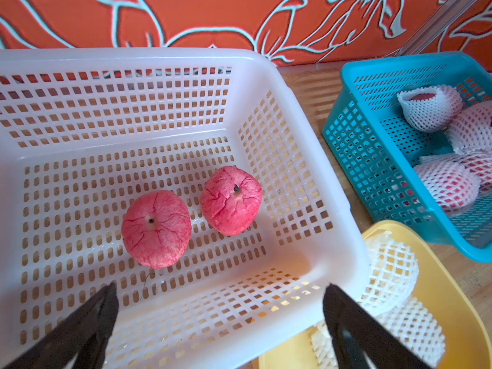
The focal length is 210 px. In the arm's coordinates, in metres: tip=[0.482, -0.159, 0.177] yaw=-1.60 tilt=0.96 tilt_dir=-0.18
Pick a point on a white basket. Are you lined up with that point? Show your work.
White basket: pixel (72, 131)
Where the gripper would land, going straight down: (191, 294)
Offset right in the image ≈ -0.152 m
Offset up in the image ≈ 0.159 m
Image right, in the arm's axes = (cos(yaw), sin(yaw)) = (cos(-1.60), sin(-1.60)) = (-0.029, -1.000)
Image up, in the arm's axes = (-sin(yaw), cos(yaw)) = (1.000, -0.029)
Move = offset right × image right + offset up × image up = -0.152 × (-0.029, -1.000) + 0.159 × (1.000, -0.029) = (0.163, 0.147) m
Target = tip + move = (0.482, -0.159) + (0.163, 0.147) = (0.645, -0.012) m
Length of the move = √(0.163² + 0.147²) = 0.219 m
Lined up (within 0.02 m)? 0.219 ≥ 0.02, so no
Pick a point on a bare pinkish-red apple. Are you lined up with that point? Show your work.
Bare pinkish-red apple: pixel (156, 229)
Where the gripper would land, going straight down: (191, 294)
Offset right in the image ≈ -0.039 m
Offset up in the image ≈ 0.048 m
Image right, in the arm's axes = (cos(yaw), sin(yaw)) = (cos(-1.60), sin(-1.60)) = (-0.029, -1.000)
Image up, in the arm's axes = (-sin(yaw), cos(yaw)) = (1.000, -0.029)
Move = offset right × image right + offset up × image up = -0.039 × (-0.029, -1.000) + 0.048 × (1.000, -0.029) = (0.049, 0.038) m
Target = tip + move = (0.482, -0.159) + (0.049, 0.038) = (0.531, -0.121) m
Length of the move = √(0.049² + 0.038²) = 0.062 m
Lined up (within 0.02 m)? 0.062 ≥ 0.02, so no
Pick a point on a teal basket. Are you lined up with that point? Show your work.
Teal basket: pixel (378, 147)
Where the gripper would land, going straight down: (191, 294)
Offset right in the image ≈ 0.226 m
Offset up in the image ≈ 0.159 m
Image right, in the arm's axes = (cos(yaw), sin(yaw)) = (cos(-1.60), sin(-1.60)) = (-0.029, -1.000)
Image up, in the arm's axes = (-sin(yaw), cos(yaw)) = (1.000, -0.029)
Move = offset right × image right + offset up × image up = 0.226 × (-0.029, -1.000) + 0.159 × (1.000, -0.029) = (0.152, -0.231) m
Target = tip + move = (0.482, -0.159) + (0.152, -0.231) = (0.634, -0.390) m
Length of the move = √(0.152² + (-0.231)²) = 0.277 m
Lined up (within 0.02 m)? 0.277 ≥ 0.02, so no
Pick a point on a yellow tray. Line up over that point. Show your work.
Yellow tray: pixel (456, 314)
Where the gripper would land, going straight down: (191, 294)
Offset right in the image ≈ 0.297 m
Offset up in the image ≈ -0.020 m
Image right, in the arm's axes = (cos(yaw), sin(yaw)) = (cos(-1.60), sin(-1.60)) = (-0.029, -1.000)
Image up, in the arm's axes = (-sin(yaw), cos(yaw)) = (1.000, -0.029)
Move = offset right × image right + offset up × image up = 0.297 × (-0.029, -1.000) + (-0.020) × (1.000, -0.029) = (-0.029, -0.296) m
Target = tip + move = (0.482, -0.159) + (-0.029, -0.296) = (0.453, -0.455) m
Length of the move = √((-0.029)² + (-0.296)²) = 0.297 m
Lined up to begin with (within 0.02 m)? 0.297 ≥ 0.02, so no
